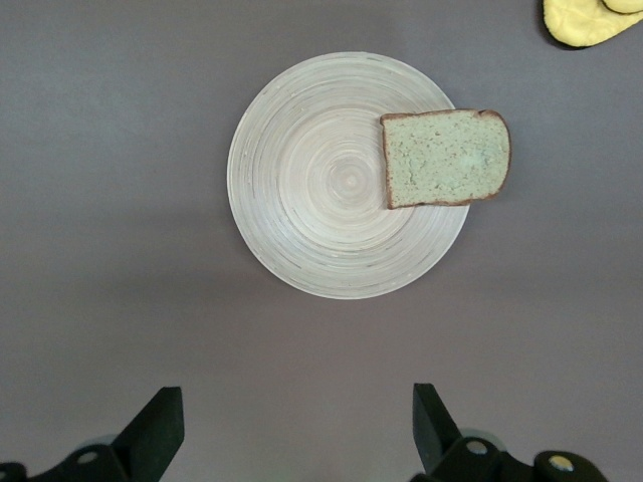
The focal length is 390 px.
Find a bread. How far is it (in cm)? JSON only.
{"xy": [446, 157], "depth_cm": 45.4}
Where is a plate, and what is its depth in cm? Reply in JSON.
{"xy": [333, 181], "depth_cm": 50.6}
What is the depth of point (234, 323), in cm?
56.5
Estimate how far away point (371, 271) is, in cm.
51.7
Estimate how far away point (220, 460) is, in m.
0.620
